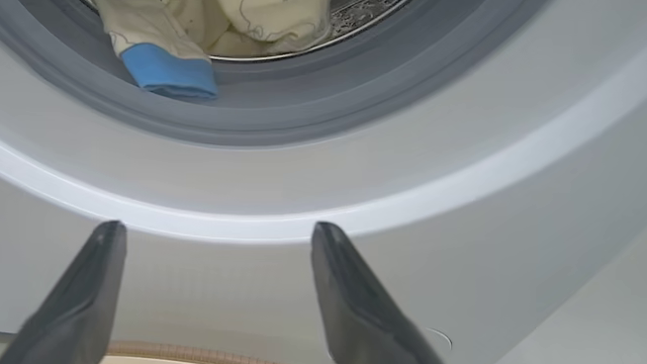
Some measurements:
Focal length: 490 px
Estimate how far from the lens the grey gasket near [280, 109] is.
Answer:
~29.4 centimeters
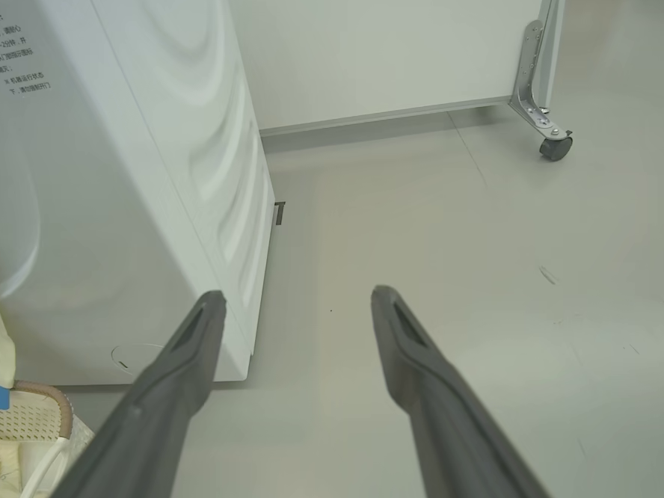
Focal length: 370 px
Estimate how far from the lens the white washing machine near [120, 170] is.
Answer:
~24.4 centimeters
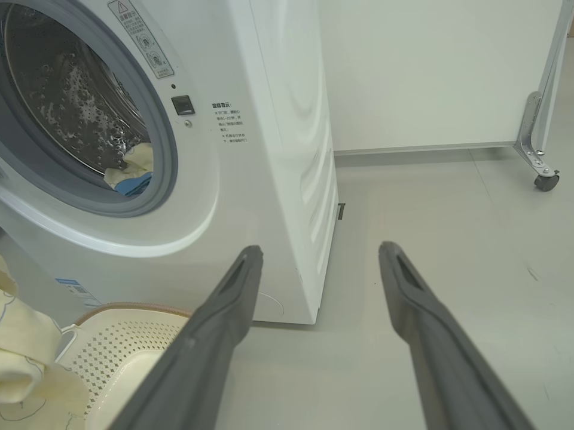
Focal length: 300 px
Estimate how far from the lens the washing machine near [275, 149] is.
Answer:
~35.7 centimeters
